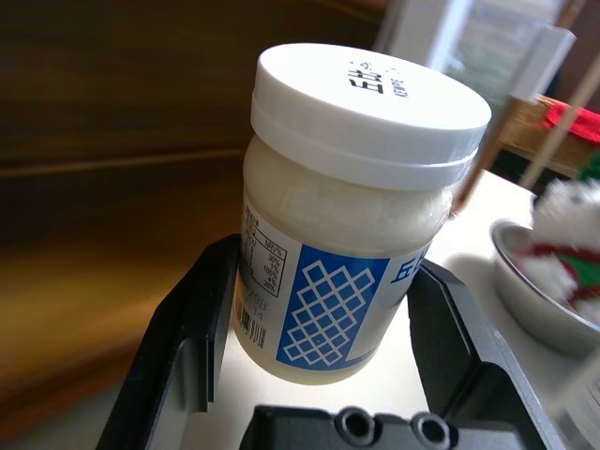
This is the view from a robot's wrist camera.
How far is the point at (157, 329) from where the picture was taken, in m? 0.072
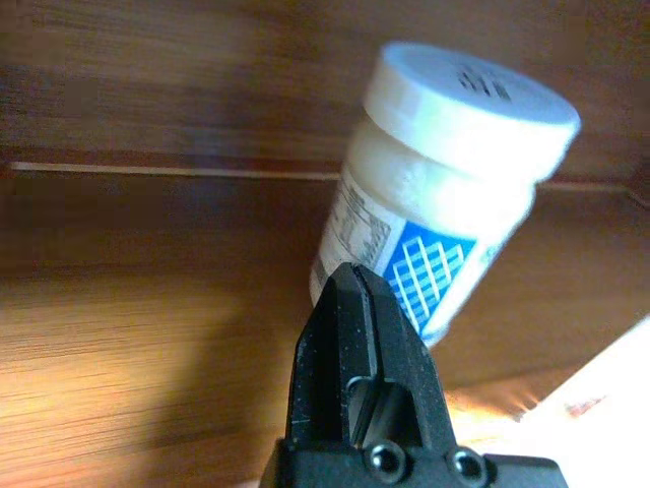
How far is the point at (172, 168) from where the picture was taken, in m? 0.232
